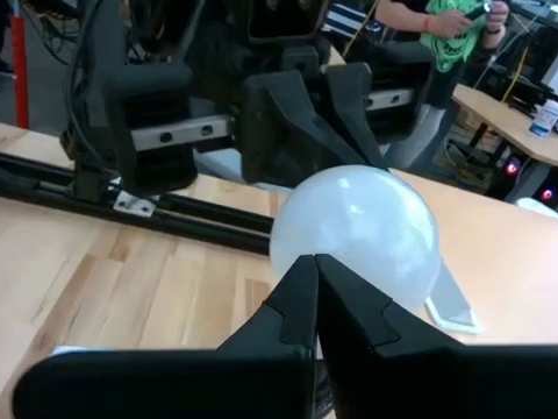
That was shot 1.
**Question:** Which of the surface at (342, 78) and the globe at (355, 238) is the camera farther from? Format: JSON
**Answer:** {"answer": "surface at (342, 78)"}

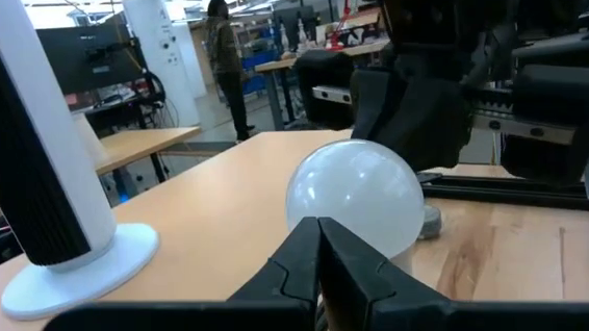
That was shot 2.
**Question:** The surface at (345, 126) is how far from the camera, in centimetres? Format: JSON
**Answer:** {"answer_cm": 27.4}

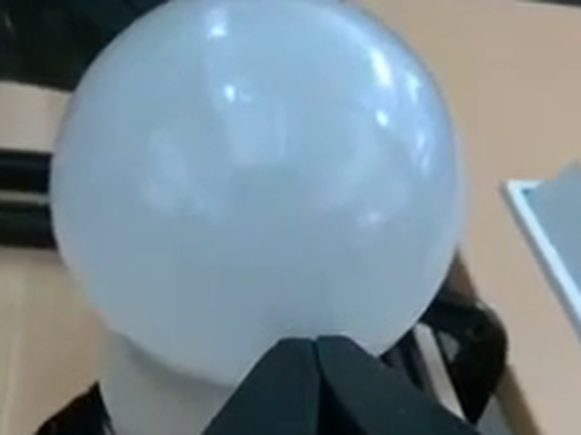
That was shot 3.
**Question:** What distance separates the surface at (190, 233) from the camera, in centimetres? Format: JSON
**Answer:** {"answer_cm": 11.9}

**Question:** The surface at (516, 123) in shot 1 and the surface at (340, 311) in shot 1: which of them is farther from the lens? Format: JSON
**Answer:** {"answer": "surface at (516, 123) in shot 1"}

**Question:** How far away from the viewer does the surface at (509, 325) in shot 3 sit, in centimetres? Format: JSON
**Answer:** {"answer_cm": 53.5}

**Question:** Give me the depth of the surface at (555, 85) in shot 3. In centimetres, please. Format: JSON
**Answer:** {"answer_cm": 81.8}

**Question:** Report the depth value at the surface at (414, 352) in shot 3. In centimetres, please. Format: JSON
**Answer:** {"answer_cm": 48.3}

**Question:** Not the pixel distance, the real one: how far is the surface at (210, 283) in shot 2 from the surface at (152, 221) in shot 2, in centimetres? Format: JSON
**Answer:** {"answer_cm": 34.9}

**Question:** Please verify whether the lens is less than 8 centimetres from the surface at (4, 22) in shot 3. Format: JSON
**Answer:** {"answer": false}

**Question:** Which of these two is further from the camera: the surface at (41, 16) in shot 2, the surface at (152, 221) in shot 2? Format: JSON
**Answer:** {"answer": "surface at (41, 16) in shot 2"}

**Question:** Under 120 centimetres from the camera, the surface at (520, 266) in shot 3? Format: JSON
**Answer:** {"answer": true}

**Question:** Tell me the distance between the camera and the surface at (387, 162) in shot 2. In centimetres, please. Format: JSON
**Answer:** {"answer_cm": 14.6}

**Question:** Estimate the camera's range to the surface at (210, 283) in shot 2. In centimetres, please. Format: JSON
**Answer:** {"answer_cm": 54.8}

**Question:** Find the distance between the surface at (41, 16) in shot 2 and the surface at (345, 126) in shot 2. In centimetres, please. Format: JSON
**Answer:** {"answer_cm": 492.1}

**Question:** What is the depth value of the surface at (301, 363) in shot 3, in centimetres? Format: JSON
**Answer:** {"answer_cm": 9.6}

